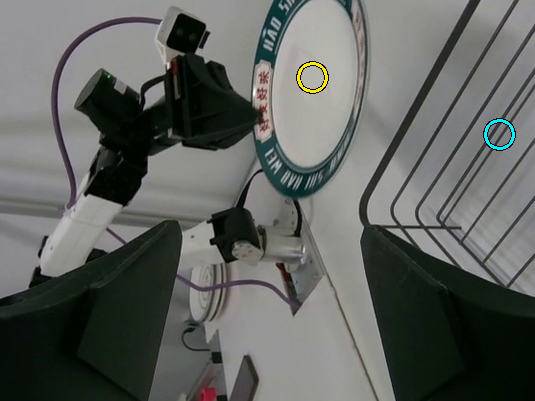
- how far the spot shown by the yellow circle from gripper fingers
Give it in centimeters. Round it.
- The straight-line distance between the gripper tips and the spot shown by the yellow circle is 18 centimetres.
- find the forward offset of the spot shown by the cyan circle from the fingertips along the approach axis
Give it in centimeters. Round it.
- The axial distance from the jaws to the spot shown by the cyan circle is 20 centimetres.
